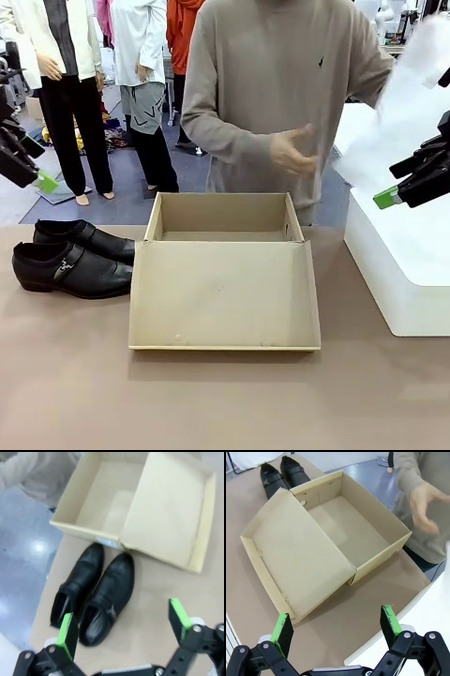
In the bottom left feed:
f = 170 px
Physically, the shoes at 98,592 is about 25.9 cm in length.
